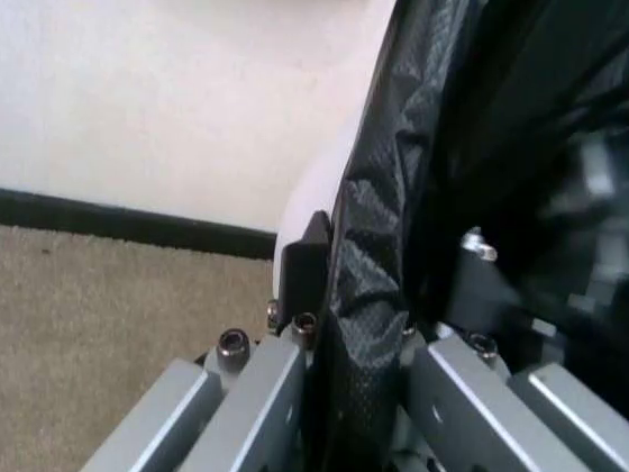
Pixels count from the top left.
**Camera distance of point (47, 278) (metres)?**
0.495 m

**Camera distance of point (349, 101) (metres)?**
0.535 m

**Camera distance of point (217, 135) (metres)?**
0.512 m

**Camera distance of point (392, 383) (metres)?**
0.087 m

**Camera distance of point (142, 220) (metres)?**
0.564 m

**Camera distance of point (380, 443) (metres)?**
0.088 m

